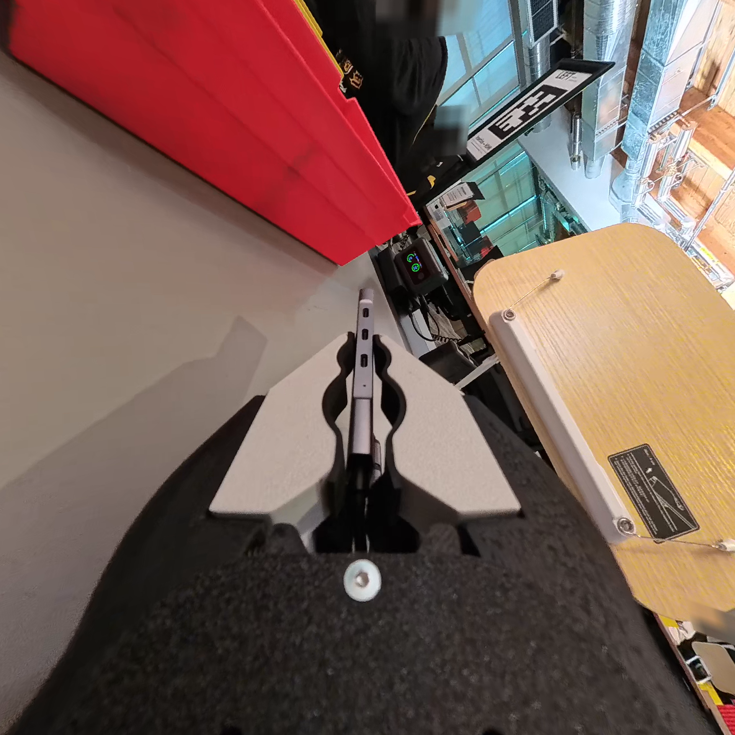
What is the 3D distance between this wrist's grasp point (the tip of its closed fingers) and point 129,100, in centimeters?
18.6

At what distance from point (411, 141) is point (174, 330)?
1.081 m

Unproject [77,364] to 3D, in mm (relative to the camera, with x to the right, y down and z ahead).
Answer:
(-104, -1, 110)

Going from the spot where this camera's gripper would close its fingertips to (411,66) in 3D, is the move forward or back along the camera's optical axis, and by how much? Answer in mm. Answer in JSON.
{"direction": "forward", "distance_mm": 616}

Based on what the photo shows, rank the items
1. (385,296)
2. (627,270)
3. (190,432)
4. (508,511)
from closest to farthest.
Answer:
(508,511)
(190,432)
(627,270)
(385,296)

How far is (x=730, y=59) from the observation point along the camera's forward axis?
2676mm

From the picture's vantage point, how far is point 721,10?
2.618 metres

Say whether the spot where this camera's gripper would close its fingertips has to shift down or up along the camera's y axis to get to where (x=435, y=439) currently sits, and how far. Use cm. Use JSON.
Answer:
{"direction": "down", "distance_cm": 3.4}

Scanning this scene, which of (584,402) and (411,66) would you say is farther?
(411,66)

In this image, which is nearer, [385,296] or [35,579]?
[35,579]

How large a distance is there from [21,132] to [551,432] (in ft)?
1.220

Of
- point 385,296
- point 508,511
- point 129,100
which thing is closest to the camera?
point 508,511

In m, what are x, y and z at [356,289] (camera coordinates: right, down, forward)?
(-0.013, -0.097, 0.384)

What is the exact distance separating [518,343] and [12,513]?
315mm

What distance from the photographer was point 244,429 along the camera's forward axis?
0.272ft

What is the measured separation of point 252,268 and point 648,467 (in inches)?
14.28

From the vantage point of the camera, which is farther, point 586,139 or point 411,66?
point 586,139

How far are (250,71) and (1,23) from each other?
0.112 m

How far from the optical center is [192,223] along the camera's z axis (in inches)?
7.60

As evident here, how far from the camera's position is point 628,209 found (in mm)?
4120

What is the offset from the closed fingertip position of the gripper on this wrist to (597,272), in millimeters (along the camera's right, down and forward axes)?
(248, -87, 180)

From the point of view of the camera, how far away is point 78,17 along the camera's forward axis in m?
0.138

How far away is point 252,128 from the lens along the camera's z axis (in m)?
0.198

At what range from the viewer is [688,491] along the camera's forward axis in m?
0.256

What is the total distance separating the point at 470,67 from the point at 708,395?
21.819ft

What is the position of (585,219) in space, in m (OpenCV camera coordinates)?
(3.274, -2.218, 4.623)

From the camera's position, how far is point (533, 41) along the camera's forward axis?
3.897 meters
